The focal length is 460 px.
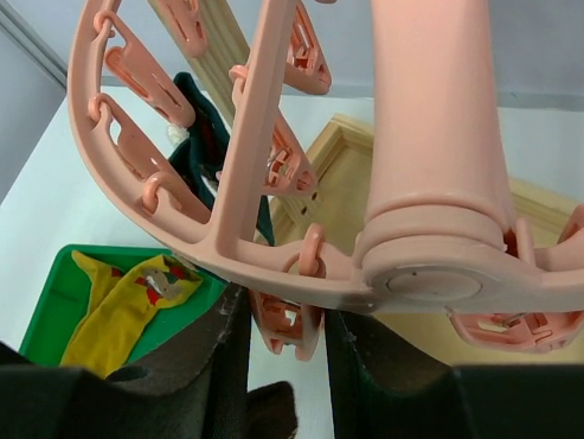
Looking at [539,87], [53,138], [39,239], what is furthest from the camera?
[53,138]

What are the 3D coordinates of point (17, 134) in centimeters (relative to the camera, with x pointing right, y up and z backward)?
(-50.6, 15.6, -84.7)

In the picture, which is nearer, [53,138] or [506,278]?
[506,278]

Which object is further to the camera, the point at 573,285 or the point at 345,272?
the point at 345,272

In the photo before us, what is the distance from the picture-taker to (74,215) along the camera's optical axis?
71.5cm

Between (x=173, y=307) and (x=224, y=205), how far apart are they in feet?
1.622

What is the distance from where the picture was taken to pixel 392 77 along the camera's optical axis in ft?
0.323

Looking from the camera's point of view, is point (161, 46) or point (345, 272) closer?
point (345, 272)

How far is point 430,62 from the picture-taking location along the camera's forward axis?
0.317 feet

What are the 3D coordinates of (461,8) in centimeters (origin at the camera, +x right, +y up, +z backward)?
(3.7, 4.5, -9.9)

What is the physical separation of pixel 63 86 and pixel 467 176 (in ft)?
3.236

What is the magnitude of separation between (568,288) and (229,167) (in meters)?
0.085

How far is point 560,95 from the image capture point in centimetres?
57.1

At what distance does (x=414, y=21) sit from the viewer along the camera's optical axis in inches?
3.94

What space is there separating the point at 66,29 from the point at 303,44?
2.336ft

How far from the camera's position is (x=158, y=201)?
140 millimetres

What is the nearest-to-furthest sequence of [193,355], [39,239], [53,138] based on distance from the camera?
[193,355] < [39,239] < [53,138]

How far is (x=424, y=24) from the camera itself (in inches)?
3.91

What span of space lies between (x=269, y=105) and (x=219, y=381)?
94 mm

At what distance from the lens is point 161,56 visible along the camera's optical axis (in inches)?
29.97

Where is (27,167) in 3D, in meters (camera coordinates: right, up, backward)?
(-0.460, 0.090, -0.801)

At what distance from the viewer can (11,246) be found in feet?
2.378

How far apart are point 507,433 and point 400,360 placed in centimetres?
5.0
